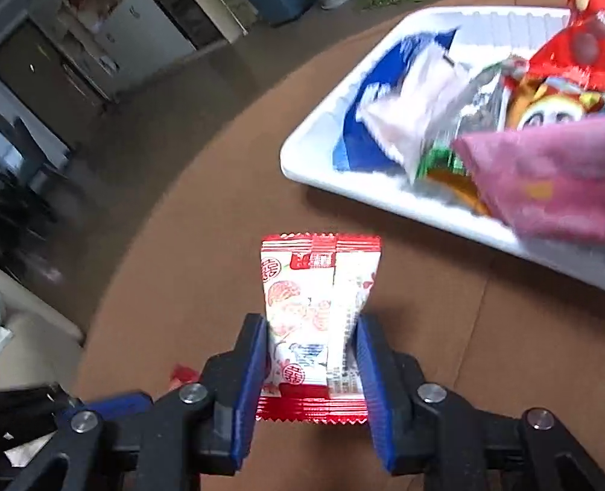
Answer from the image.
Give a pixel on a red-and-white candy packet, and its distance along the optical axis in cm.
(318, 313), 12.4 centimetres

